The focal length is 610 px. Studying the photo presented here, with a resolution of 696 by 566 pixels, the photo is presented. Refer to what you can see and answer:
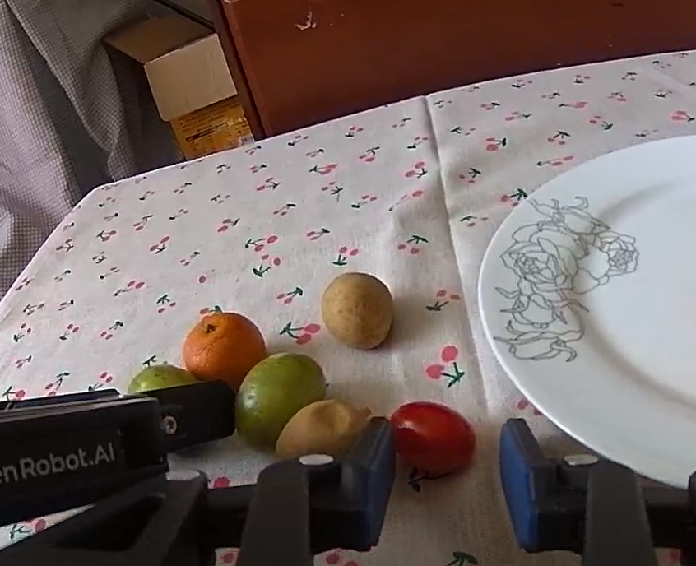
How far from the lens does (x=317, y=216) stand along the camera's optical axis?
32.3 cm

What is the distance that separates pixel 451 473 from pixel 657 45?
38.1 cm

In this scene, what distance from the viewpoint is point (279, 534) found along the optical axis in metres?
0.075

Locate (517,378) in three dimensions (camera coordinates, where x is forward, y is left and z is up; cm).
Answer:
(16.6, -4.7, -2.7)

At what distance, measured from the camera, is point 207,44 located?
575 mm

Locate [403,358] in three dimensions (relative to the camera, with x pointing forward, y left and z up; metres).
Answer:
(0.215, -0.019, -0.026)

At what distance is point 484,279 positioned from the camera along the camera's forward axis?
0.687ft

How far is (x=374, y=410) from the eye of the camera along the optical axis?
0.198m

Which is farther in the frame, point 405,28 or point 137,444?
point 405,28

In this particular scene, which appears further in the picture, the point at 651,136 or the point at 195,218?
the point at 195,218

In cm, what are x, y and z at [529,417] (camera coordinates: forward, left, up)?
(17.2, -5.3, -4.0)

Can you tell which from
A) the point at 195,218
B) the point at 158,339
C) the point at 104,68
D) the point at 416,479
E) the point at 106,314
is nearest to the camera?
the point at 416,479

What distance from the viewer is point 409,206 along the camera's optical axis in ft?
0.932

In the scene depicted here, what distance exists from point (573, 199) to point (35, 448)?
218mm

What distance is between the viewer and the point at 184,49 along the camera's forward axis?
585mm

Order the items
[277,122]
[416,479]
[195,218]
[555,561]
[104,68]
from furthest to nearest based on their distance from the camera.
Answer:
[104,68], [277,122], [195,218], [416,479], [555,561]

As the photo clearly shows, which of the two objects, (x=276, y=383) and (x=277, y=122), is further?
(x=277, y=122)

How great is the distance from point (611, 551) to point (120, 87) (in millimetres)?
679

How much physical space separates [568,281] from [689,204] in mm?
74

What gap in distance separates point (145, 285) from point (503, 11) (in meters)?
0.302

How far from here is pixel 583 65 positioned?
0.394m

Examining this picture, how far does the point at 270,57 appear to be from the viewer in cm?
45.0

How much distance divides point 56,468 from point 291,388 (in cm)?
8.9
